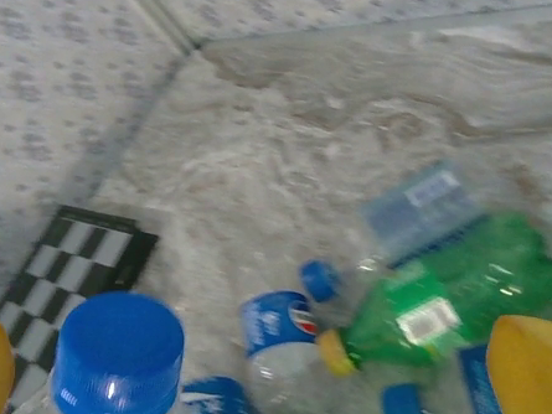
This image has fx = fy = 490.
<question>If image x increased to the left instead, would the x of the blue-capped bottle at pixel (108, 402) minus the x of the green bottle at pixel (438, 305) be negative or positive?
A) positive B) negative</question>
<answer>A</answer>
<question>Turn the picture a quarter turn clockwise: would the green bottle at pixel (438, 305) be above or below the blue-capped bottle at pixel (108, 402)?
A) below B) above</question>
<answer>A</answer>
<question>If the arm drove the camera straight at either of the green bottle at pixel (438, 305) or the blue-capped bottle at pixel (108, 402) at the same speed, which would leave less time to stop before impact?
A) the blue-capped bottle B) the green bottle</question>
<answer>A</answer>
